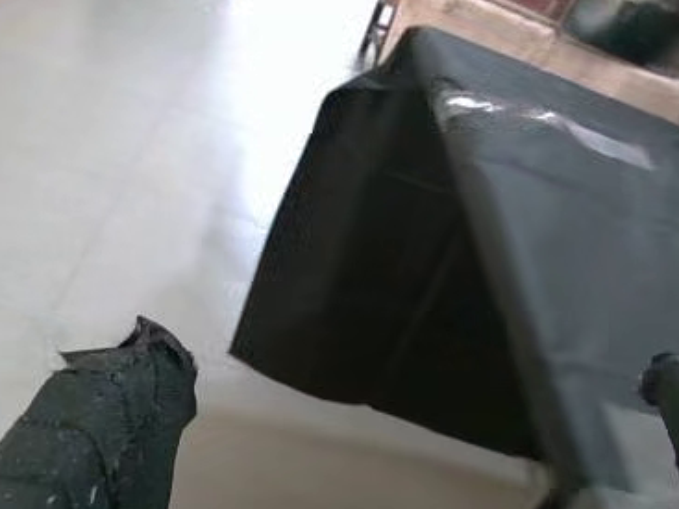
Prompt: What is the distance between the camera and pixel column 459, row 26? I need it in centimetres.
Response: 109.4

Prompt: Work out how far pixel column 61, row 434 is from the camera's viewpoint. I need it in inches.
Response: 2.8

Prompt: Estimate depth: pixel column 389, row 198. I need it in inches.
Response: 33.6

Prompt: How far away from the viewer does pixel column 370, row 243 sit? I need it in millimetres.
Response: 888

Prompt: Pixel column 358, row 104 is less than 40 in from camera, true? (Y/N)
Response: Y

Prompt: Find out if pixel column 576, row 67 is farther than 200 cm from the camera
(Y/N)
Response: N

